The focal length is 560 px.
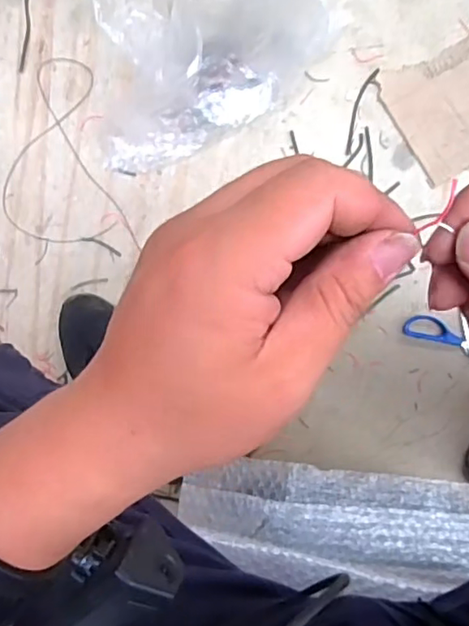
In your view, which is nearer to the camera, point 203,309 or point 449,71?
point 203,309

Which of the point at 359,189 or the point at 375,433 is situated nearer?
the point at 359,189

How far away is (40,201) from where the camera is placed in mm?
768

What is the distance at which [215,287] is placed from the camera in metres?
0.15

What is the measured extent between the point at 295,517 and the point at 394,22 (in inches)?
24.65

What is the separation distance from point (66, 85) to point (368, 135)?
411mm

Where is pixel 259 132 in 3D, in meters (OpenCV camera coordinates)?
(0.032, -0.234, 0.743)

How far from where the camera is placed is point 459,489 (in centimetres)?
54.6

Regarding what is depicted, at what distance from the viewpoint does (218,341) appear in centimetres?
15.7

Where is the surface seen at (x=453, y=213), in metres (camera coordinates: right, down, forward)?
(0.068, -0.030, 0.176)

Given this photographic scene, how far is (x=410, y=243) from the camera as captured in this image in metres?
0.17

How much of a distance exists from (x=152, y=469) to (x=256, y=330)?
5.9cm

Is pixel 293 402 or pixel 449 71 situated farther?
pixel 449 71

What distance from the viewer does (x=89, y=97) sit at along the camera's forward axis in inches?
29.99

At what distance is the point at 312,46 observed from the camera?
0.68 metres

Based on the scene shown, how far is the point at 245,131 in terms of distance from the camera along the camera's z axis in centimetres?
74.0

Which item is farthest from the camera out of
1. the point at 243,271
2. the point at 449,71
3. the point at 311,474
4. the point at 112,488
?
the point at 449,71

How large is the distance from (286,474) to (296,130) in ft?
1.48

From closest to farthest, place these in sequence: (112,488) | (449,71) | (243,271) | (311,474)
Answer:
(243,271) < (112,488) < (311,474) < (449,71)

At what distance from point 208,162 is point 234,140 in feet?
0.15

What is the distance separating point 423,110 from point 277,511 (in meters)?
0.54

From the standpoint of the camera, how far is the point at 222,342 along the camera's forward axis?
0.16 m

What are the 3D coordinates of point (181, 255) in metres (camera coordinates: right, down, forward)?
(-0.015, -0.016, 0.157)
